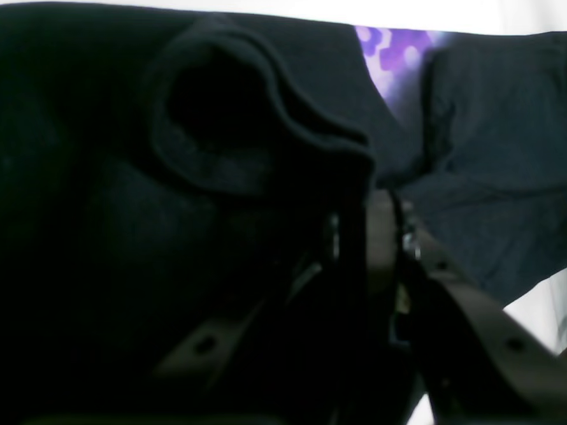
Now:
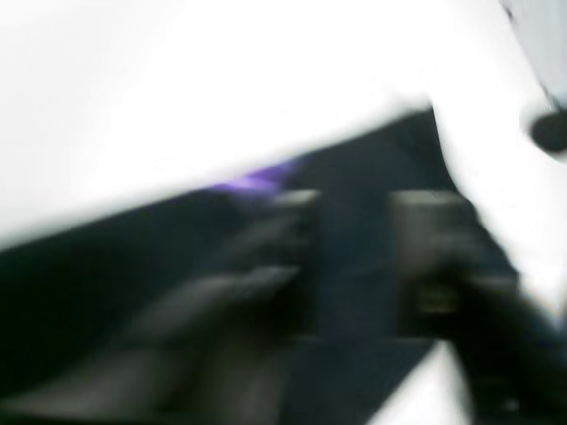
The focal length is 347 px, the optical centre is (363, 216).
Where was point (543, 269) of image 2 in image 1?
out of view
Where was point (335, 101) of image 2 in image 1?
[488, 3]
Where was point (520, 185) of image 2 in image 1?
out of view
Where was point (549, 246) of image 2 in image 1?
out of view
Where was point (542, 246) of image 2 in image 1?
out of view
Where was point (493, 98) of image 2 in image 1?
out of view
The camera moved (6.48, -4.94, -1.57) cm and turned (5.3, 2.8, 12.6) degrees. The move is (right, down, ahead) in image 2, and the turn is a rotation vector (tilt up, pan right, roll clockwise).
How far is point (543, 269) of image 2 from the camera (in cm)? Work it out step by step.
Match in image 1: out of view, so can't triangulate
Estimated depth ≈ 39.9 cm
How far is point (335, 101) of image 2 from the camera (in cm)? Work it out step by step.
Match in image 1: (488, 3)
Lens distortion: small
Without the rotation = (488, 3) rotated by (-5.3, -2.8, -12.6) degrees = (421, 29)
Shift in x = 421 - 335 = 86 px
Pixels from centre = 421 - 363 = 58 px
Depth = (focal length · move right - pixels from centre · move ahead) / shift = (347 · 6.48 - 58 · (-1.57)) / 86 = (2248.56 - (-91.06)) / 86 = 2339.62 / 86 = 27.2 cm
